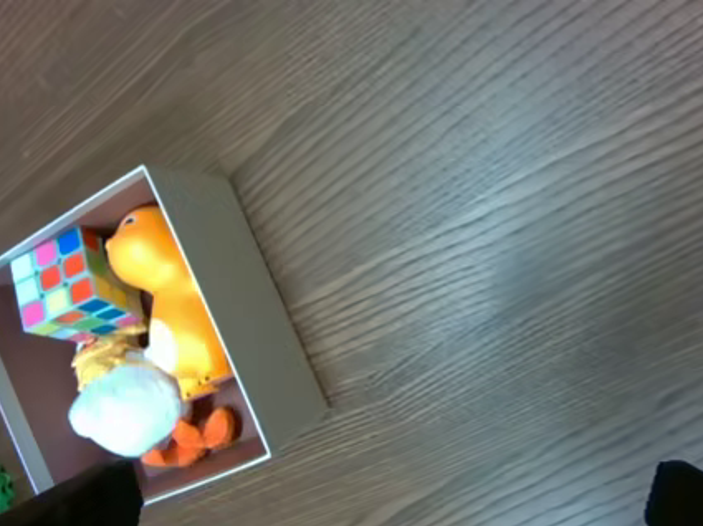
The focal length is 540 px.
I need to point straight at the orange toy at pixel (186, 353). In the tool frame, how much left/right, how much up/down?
left: 13.2 cm, down: 10.8 cm
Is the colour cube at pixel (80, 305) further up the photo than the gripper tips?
yes
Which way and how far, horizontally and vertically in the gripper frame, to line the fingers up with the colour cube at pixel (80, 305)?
left: 20.9 cm, down: 8.5 cm
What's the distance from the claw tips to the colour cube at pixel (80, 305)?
34.0 cm
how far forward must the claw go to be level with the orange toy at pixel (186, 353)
22.9 cm
